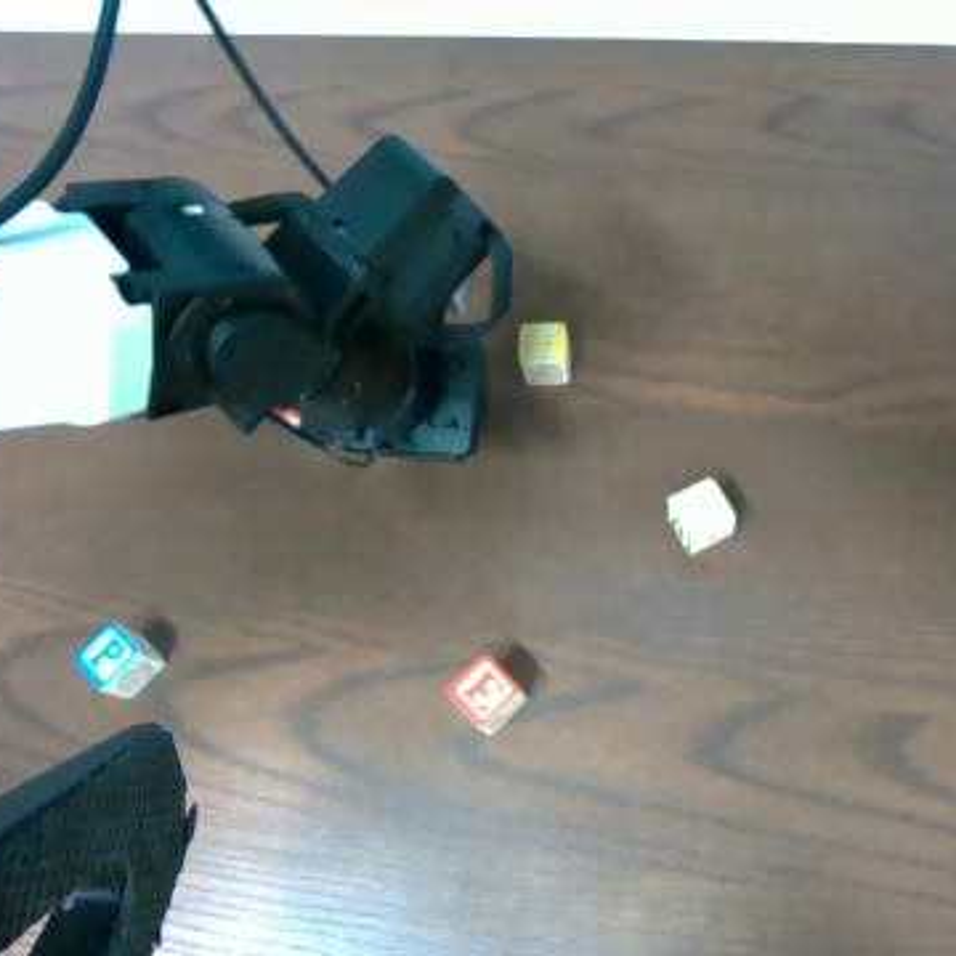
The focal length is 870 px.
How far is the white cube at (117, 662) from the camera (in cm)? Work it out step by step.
Physical span ≈ 3.8 cm
Edge pixels: (94, 686), (143, 637)
Span in pixels = √((143 − 94)² + (686 − 637)²) = 69 px
Depth = focal length × physical span / span in pixels = 870 × 3.8 / 69 = 47.9 cm
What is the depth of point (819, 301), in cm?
59.6
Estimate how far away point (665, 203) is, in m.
0.642
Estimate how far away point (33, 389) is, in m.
0.269
